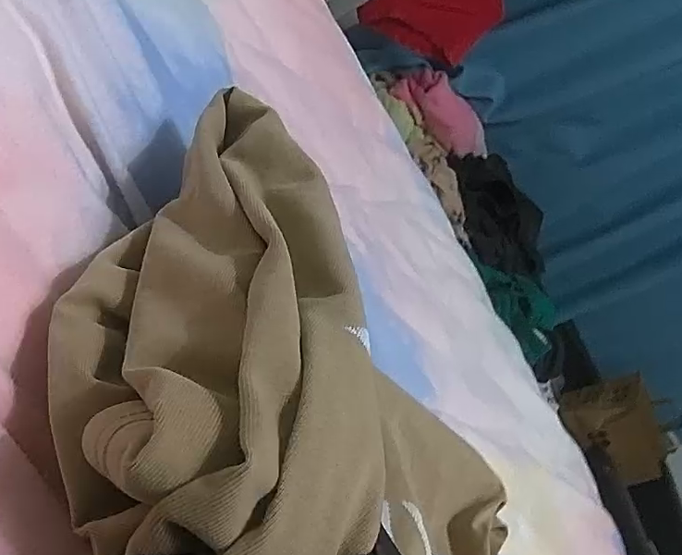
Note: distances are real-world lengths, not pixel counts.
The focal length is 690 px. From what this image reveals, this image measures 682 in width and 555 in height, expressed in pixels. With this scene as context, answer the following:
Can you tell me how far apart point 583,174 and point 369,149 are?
4.376 ft

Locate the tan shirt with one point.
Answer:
(247, 352)

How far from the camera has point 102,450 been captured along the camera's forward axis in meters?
0.136

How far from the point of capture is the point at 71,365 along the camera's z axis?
0.154 metres

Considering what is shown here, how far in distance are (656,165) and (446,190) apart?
72.7 cm

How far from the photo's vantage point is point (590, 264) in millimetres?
1866

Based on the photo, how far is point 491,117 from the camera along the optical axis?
5.495 feet

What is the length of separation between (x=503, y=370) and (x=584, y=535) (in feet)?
0.865

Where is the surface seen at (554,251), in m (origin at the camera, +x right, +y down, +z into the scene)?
(0.601, -0.084, 1.880)

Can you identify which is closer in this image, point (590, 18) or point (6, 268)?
point (6, 268)

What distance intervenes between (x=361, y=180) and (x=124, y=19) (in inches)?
11.17

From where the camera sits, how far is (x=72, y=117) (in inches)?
9.82

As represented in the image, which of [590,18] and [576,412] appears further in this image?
[576,412]

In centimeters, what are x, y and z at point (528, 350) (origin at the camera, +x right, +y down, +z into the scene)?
(39.6, 14.6, 141.0)

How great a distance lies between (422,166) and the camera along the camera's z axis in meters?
1.389

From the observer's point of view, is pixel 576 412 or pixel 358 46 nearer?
pixel 358 46

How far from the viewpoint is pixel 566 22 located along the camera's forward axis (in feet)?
5.075

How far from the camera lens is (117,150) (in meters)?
0.259
